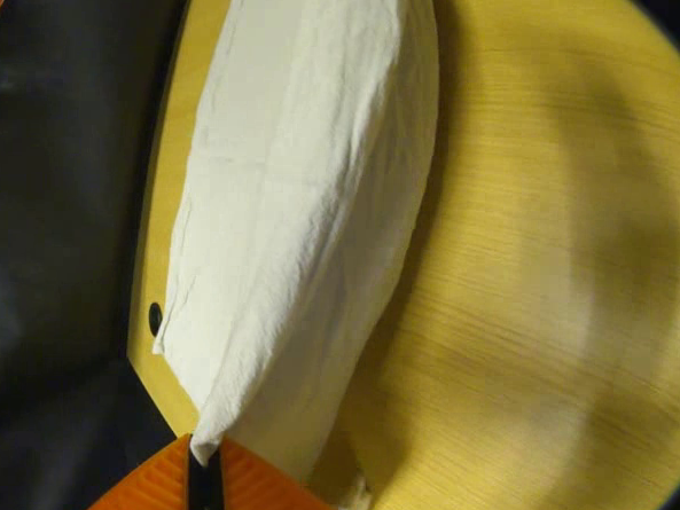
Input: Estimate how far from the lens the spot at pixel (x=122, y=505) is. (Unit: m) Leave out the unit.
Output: 0.065
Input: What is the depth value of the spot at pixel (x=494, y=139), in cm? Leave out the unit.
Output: 18.1
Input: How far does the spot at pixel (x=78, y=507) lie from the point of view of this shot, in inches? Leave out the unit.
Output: 15.1
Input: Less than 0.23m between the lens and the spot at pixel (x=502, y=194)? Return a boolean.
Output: True
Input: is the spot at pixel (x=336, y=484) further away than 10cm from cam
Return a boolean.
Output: True
